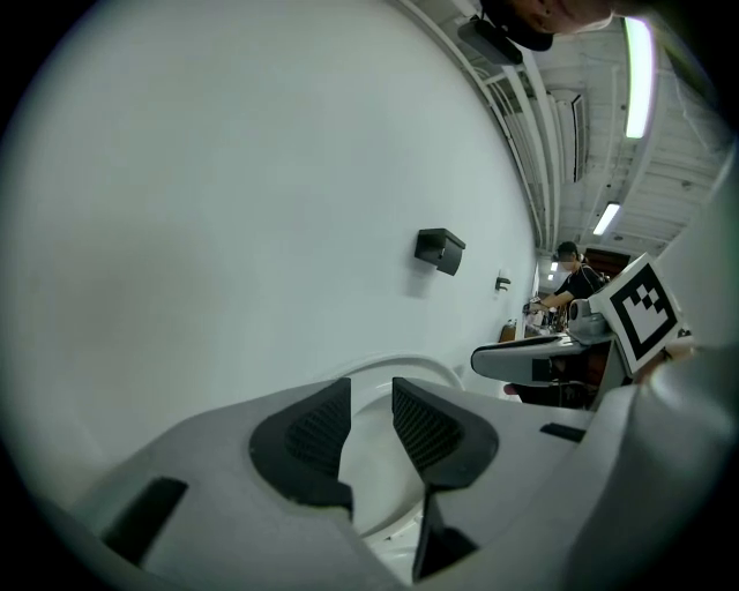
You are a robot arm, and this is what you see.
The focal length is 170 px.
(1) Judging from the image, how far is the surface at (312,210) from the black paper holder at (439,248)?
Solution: 38.8 centimeters
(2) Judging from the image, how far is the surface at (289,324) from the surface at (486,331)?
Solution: 159.3 centimeters
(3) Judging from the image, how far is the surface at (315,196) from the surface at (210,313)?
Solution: 32.8 centimeters
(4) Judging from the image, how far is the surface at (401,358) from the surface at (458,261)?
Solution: 52.6 centimeters
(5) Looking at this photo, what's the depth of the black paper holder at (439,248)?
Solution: 52.2 centimeters
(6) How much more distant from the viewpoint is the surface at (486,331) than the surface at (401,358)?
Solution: 117.7 centimeters
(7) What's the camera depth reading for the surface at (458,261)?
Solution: 58.0 centimeters
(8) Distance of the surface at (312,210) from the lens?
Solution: 35.4 centimeters
